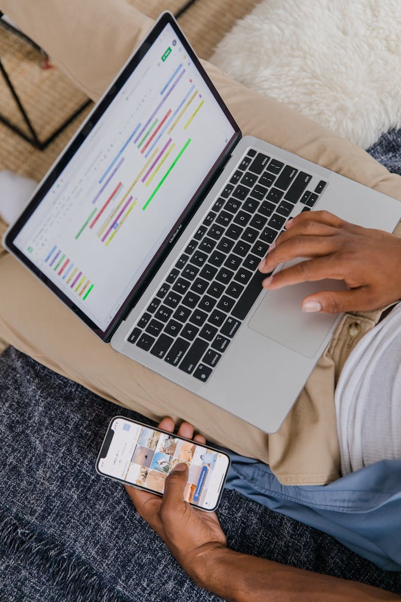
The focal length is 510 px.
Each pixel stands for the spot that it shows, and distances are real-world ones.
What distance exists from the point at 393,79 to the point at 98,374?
2.61 feet

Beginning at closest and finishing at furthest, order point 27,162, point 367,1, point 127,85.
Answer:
point 127,85
point 367,1
point 27,162

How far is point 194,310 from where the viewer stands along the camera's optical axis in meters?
0.77

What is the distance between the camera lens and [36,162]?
1.27 meters

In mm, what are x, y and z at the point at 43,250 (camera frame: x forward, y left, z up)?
(611, 188, 60)

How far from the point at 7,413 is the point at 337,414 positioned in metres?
0.54

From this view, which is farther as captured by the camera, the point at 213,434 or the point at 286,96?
the point at 286,96

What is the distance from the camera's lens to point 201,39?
4.61 feet

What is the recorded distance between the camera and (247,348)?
29.4 inches

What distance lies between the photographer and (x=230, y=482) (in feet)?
2.79

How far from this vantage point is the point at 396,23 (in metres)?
1.00

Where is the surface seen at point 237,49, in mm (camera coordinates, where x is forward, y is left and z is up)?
(1101, -80, 541)

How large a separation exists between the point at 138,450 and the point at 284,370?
289 mm

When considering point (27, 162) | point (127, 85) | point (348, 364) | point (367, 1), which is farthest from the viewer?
point (27, 162)

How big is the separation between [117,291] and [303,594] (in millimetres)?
487

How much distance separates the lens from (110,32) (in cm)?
89

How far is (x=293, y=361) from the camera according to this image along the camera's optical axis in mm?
735

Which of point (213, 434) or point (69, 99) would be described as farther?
point (69, 99)

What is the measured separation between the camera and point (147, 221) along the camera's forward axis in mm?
735

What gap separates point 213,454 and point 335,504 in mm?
204

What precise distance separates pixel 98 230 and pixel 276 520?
1.81ft

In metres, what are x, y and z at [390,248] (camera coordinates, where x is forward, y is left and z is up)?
(0.71, -0.26, 0.07)

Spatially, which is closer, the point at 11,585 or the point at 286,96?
the point at 11,585
